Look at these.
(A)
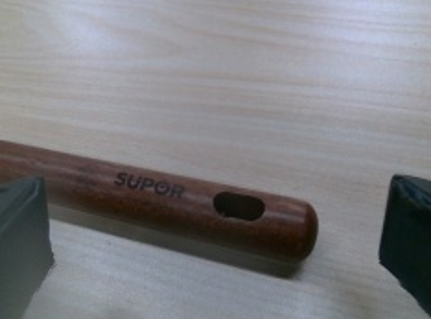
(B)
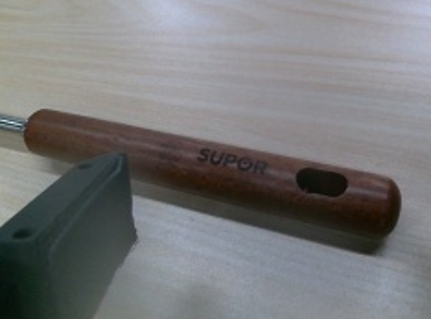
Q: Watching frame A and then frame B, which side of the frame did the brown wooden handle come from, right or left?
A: left
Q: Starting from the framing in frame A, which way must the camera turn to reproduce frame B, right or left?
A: left
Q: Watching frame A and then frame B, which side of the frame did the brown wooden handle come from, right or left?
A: left
